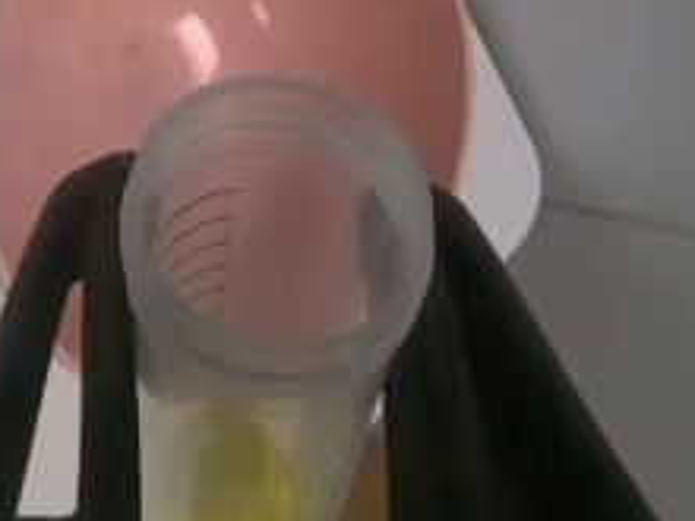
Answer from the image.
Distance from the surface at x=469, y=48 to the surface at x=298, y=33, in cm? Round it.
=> 5 cm.
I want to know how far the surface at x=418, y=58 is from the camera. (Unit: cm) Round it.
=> 30 cm.
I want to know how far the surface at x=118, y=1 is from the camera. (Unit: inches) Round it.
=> 11 in.
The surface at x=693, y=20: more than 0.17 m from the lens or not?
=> Yes.
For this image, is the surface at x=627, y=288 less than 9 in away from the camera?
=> No.
